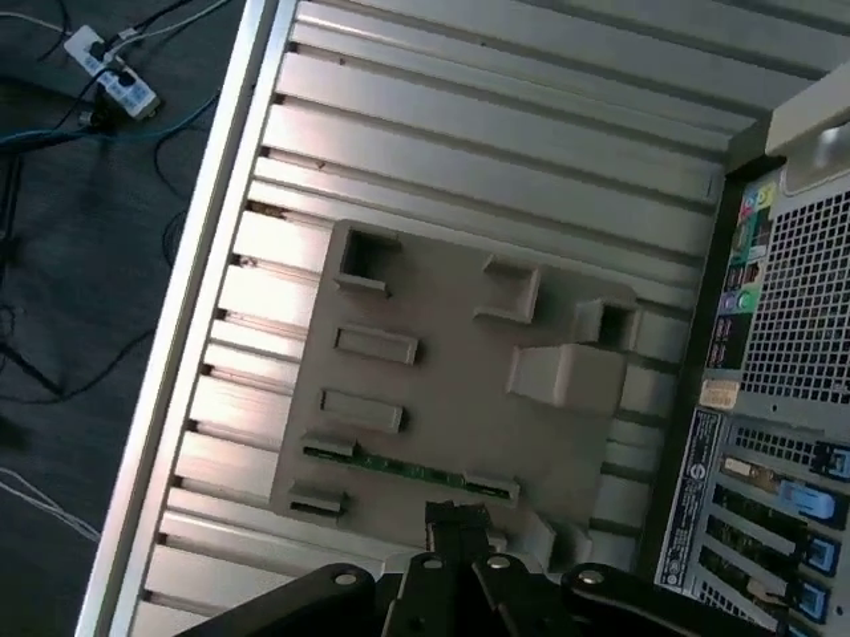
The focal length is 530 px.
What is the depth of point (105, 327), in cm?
118.4
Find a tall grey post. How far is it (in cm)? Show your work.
Position in the image: (563, 373)
Edge pixels: (561, 408), (571, 344)
Size in pixels = sqrt((571 - 561)^2 + (408 - 344)^2) = 65 px
Real size ≈ 2.8 cm
Depth = focal length * real size / size in pixels = 530 * 2.8 / 65 = 22.8 cm
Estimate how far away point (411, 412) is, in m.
0.358
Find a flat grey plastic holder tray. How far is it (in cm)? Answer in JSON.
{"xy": [438, 358], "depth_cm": 36.0}
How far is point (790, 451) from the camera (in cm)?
29.1
